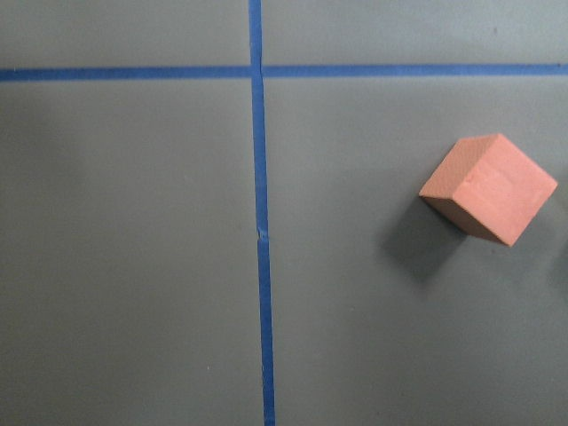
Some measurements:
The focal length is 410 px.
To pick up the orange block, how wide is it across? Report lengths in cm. The physical width of the orange block comes out to 8 cm.
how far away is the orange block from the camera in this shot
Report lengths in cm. The distance between the camera and the orange block comes out to 30 cm.
